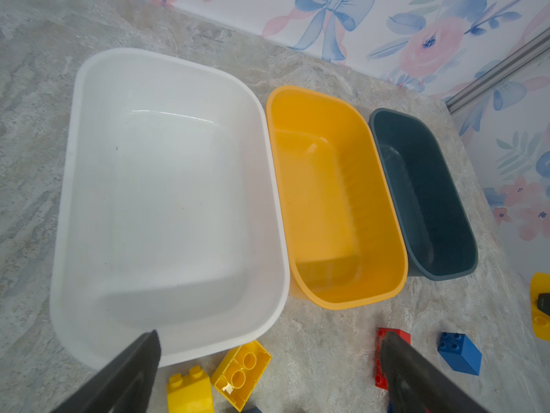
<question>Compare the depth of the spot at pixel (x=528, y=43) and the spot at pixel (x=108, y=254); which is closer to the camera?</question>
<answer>the spot at pixel (x=108, y=254)</answer>
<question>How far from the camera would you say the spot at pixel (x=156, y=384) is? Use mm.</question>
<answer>approximately 190 mm</answer>
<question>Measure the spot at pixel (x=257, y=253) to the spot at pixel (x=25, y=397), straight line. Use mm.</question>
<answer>approximately 199 mm</answer>
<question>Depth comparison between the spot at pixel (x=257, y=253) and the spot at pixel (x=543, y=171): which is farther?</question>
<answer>the spot at pixel (x=543, y=171)</answer>
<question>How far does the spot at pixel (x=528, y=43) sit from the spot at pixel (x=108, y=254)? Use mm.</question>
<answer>approximately 903 mm</answer>
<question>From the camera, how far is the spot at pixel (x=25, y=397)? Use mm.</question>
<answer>approximately 156 mm</answer>
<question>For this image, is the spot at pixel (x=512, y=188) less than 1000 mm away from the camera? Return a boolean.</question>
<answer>true</answer>
